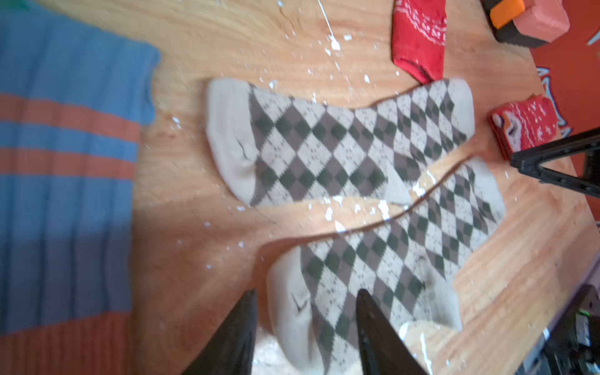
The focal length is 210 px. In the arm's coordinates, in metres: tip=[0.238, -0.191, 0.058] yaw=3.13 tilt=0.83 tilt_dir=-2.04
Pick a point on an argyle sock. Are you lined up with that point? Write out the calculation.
Argyle sock: pixel (294, 150)
Spot straight below the gripper: (276, 284)
Gap right in the picture ≈ 0.011 m
Gap up in the picture ≈ 0.085 m
Picture right, in the arm's axes = (cos(yaw), sin(yaw)) = (cos(3.13), sin(3.13)) = (-1.000, 0.012)
Picture up, in the arm's axes = (-sin(yaw), cos(yaw)) = (-0.012, -1.000)
Move = gap right · picture right + gap up · picture up = 0.011 · (-1.000, 0.012) + 0.085 · (-0.012, -1.000) = (-0.012, -0.085) m
Target = tip + move = (0.238, -0.191) + (-0.012, -0.085) = (0.226, -0.276) m
Distance to move = √((-0.012)² + (-0.085)²) = 0.086 m
Lined up (within 0.02 m)? 0.086 ≥ 0.02, so no
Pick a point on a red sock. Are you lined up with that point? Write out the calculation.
Red sock: pixel (419, 16)
Spot straight below the gripper: (276, 284)
Gap right in the picture ≈ 0.171 m
Gap up in the picture ≈ 0.274 m
Picture right, in the arm's axes = (cos(yaw), sin(yaw)) = (cos(3.13), sin(3.13)) = (-1.000, 0.012)
Picture up, in the arm's axes = (-sin(yaw), cos(yaw)) = (-0.012, -1.000)
Move = gap right · picture right + gap up · picture up = 0.171 · (-1.000, 0.012) + 0.274 · (-0.012, -1.000) = (-0.174, -0.272) m
Target = tip + move = (0.238, -0.191) + (-0.174, -0.272) = (0.064, -0.463) m
Distance to move = √((-0.174)² + (-0.272)²) = 0.323 m
Lined up (within 0.02 m)? 0.323 ≥ 0.02, so no
